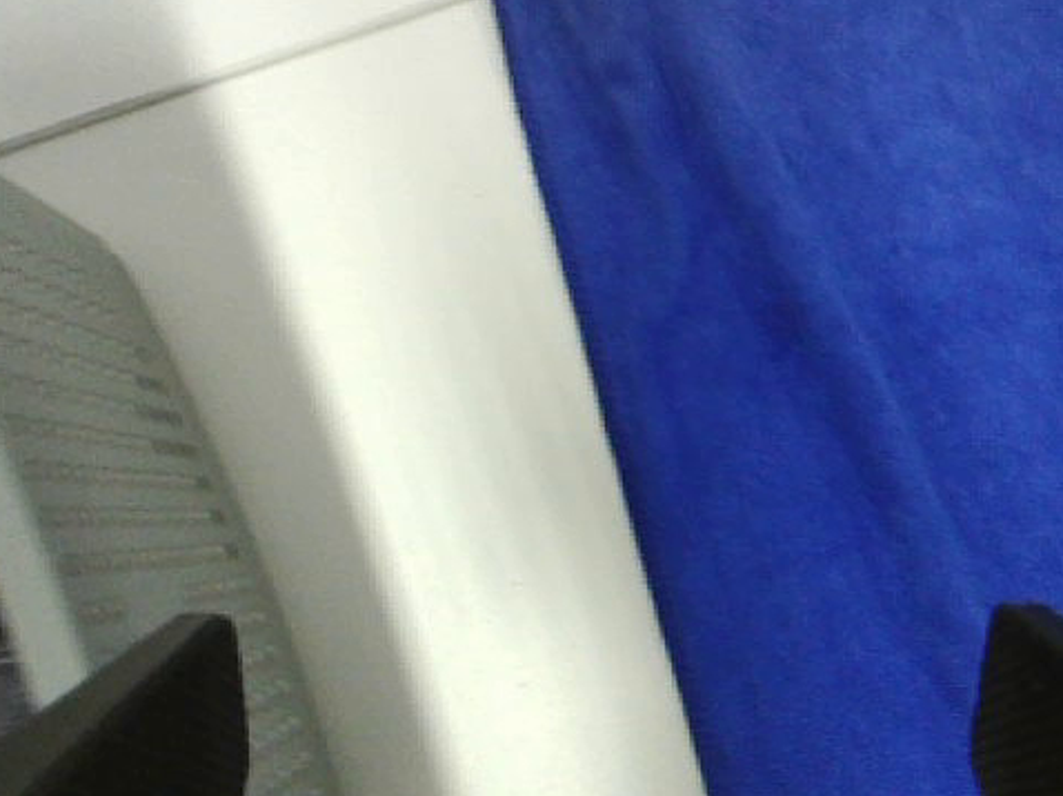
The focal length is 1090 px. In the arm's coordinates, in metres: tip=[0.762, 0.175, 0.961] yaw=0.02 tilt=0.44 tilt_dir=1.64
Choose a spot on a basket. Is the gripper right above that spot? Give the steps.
Basket: at (56, 494)
Spot straight below the gripper: (610, 556)
Error right in the image ≈ -0.115 m
Error up in the image ≈ 0.019 m
Image right, in the arm's axes = (cos(yaw), sin(yaw)) = (cos(0.02), sin(0.02)) = (1.000, 0.020)
Image up, in the arm's axes = (-sin(yaw), cos(yaw)) = (-0.020, 1.000)
Move = error right × image right + error up × image up = -0.115 × (1.000, 0.020) + 0.019 × (-0.020, 1.000) = (-0.115, 0.017) m
New position = tip + move = (0.762, 0.175) + (-0.115, 0.017) = (0.647, 0.192) m
Distance to move = √((-0.115)² + 0.017²) = 0.116 m
Lined up (within 0.02 m)? 0.116 ≥ 0.02, so no
